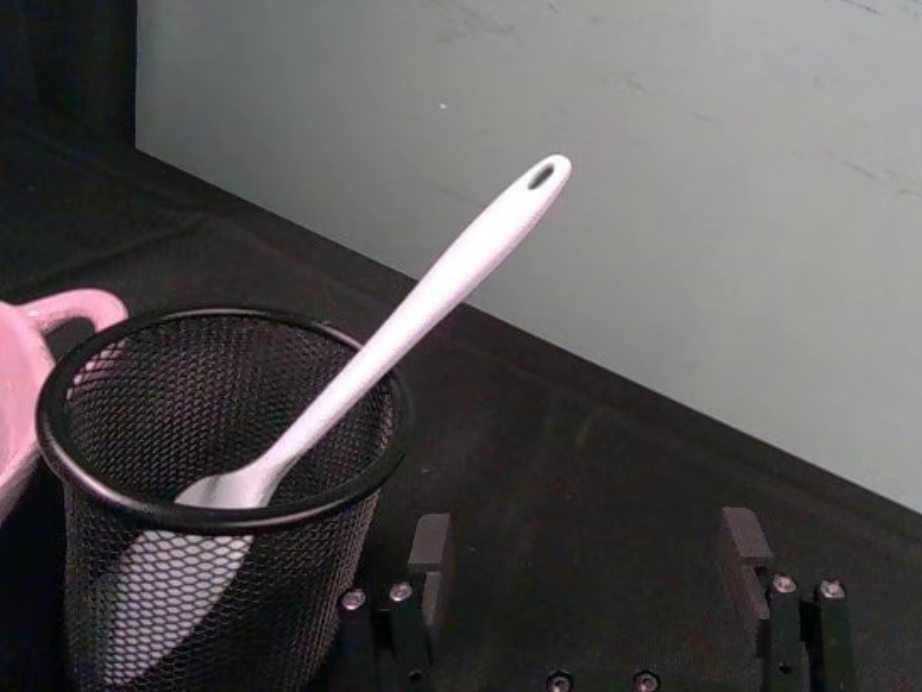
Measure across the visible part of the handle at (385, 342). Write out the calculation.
Actual span ≈ 13.0 cm
Opposite edges: (260, 468), (568, 160)
Span in pixels = √((568 − 260)² + (468 − 160)²) = 436 px
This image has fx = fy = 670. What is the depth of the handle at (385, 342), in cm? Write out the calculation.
Depth = focal length × actual span ÷ span in pixels = 670 × 13.0 ÷ 436 = 20.0 cm
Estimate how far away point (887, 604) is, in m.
0.345
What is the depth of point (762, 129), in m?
0.640
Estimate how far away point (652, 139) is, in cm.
67.4
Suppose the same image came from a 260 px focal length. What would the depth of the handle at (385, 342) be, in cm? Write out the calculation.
Depth = focal length × actual span ÷ span in pixels = 260 × 13.0 ÷ 436 = 7.8 cm
